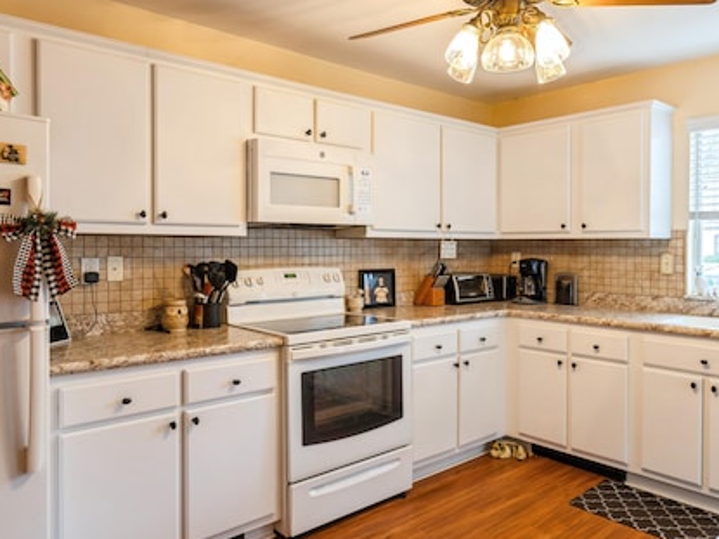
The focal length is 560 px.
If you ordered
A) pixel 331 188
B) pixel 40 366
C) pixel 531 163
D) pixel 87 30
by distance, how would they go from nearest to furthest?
pixel 40 366, pixel 87 30, pixel 331 188, pixel 531 163

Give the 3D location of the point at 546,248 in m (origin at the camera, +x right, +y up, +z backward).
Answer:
(1.40, 0.16, -4.14)

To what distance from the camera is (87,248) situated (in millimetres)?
2591

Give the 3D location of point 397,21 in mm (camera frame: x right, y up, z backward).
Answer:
(197, 1261, -2823)

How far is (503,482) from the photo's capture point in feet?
10.4

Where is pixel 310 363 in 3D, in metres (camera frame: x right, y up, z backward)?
(-0.22, -0.43, -2.59)

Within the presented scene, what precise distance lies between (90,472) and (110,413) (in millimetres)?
209

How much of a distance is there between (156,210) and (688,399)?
8.94 ft

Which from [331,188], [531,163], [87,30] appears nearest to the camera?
[87,30]

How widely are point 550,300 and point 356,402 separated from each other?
1.92 meters

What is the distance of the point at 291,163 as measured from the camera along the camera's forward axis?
2839 mm

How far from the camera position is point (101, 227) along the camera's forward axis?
2375 mm

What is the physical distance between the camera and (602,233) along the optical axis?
3483 millimetres

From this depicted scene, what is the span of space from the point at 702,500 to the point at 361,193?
2.39 metres

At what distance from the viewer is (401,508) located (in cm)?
288

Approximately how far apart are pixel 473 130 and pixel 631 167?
3.46 feet

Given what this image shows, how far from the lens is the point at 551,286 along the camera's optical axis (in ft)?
13.5

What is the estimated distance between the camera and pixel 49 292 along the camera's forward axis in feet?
5.85

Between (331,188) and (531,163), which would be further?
(531,163)

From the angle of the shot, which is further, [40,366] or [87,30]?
[87,30]

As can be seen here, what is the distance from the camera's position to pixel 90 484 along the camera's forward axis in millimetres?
2056

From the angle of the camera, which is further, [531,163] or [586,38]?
[531,163]

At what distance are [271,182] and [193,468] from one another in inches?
52.9
